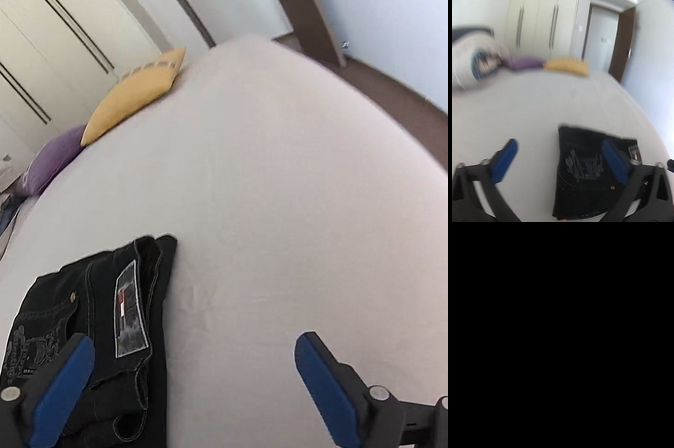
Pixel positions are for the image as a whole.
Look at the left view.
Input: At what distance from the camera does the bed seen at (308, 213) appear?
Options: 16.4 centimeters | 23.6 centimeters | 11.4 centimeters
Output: 23.6 centimeters
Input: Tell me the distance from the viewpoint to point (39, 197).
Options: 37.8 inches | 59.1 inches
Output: 37.8 inches
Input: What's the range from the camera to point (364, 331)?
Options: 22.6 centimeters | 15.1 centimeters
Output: 15.1 centimeters
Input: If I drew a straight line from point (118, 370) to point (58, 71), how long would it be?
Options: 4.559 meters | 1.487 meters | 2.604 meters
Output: 2.604 meters
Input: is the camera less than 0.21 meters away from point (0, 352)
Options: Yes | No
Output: No
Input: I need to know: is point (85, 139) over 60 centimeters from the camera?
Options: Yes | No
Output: Yes
